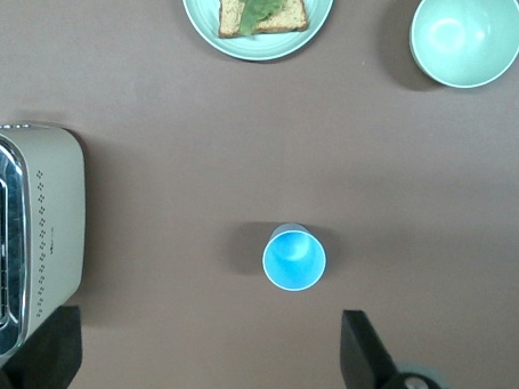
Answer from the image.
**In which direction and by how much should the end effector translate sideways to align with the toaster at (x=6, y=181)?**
left 229 millimetres

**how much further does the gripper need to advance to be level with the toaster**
288 millimetres

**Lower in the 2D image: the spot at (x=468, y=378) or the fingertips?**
the spot at (x=468, y=378)

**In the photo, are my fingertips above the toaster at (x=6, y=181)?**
no

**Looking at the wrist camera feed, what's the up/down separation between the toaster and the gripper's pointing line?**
up 22 millimetres

